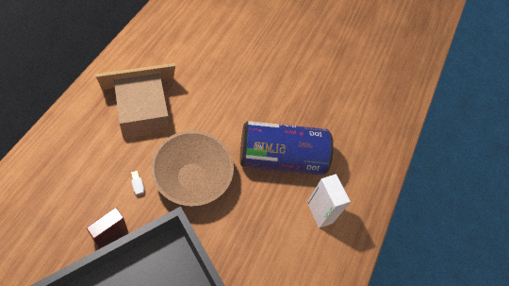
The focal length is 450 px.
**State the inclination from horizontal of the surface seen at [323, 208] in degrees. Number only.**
90

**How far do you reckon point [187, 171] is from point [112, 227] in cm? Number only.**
14

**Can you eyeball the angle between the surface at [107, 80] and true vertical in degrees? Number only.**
21

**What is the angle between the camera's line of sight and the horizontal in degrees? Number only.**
60

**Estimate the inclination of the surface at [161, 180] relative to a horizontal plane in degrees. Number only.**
47

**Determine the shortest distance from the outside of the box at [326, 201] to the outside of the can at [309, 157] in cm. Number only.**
2

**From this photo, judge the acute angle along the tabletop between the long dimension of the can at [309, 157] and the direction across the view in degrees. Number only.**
2

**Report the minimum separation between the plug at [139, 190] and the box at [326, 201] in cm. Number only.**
23

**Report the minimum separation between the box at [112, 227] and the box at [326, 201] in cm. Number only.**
25

